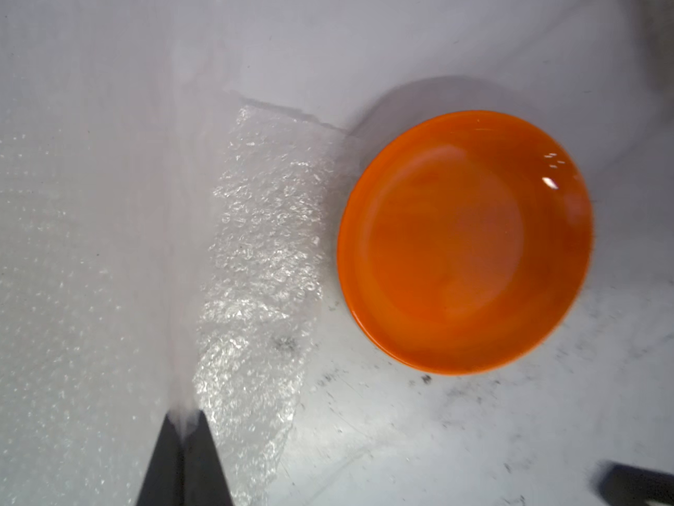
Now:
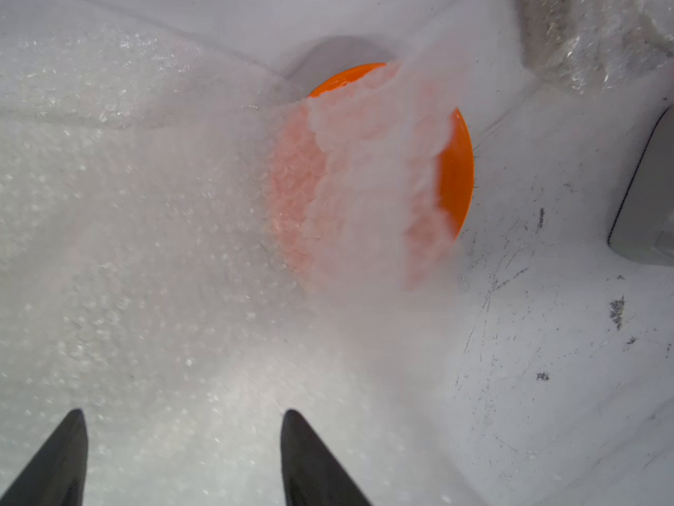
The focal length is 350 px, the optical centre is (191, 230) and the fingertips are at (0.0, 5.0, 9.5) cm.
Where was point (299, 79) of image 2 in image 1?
[364, 133]
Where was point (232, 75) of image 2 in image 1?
[287, 138]
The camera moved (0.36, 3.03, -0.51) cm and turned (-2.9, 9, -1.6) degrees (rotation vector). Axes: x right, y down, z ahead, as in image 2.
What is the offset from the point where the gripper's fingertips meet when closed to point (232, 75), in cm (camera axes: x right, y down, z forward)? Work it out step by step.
Match in image 1: (287, 138)
Lens distortion: small, but non-square pixels can throw off triangulation
Depth ≈ 24.3 cm
Right of the camera ≈ 2.8 cm
Down from the camera ≈ -10.1 cm
From the fingertips = (right, down, depth) − fingertips = (2.8, -10.1, 24.3) − (0.0, 5.0, 9.5) = (2.8, -15.1, 14.8) cm
Between the fingers? no
